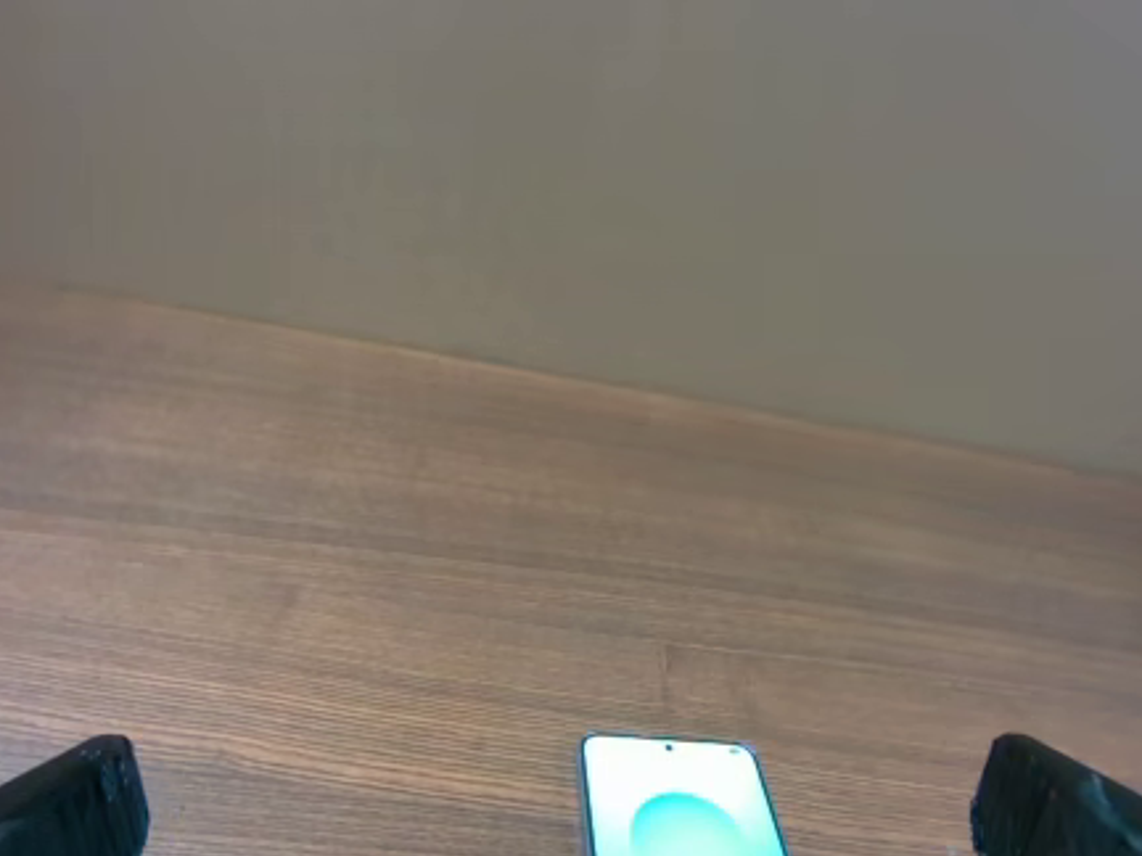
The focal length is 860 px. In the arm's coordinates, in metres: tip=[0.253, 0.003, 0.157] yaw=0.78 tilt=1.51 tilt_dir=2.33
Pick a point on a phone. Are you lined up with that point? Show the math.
Phone: at (696, 846)
Going straight down, the gripper lands: below the image
Gap right in the image: about 0.080 m
Gap up in the image: about 0.126 m
Image right, in the arm's axes = (cos(yaw), sin(yaw)) = (cos(0.78), sin(0.78)) = (0.711, 0.703)
Image up, in the arm's axes = (-sin(yaw), cos(yaw)) = (-0.703, 0.711)
Move = gap right * image right + gap up * image up = 0.080 * (0.711, 0.703) + 0.126 * (-0.703, 0.711) = (-0.032, 0.146) m
New position = tip + move = (0.253, 0.003) + (-0.032, 0.146) = (0.221, 0.149) m
Length of the move = sqrt((-0.032)^2 + 0.146^2) = 0.149 m
Lined up (within 0.02 m)? 0.149 >= 0.02, so no
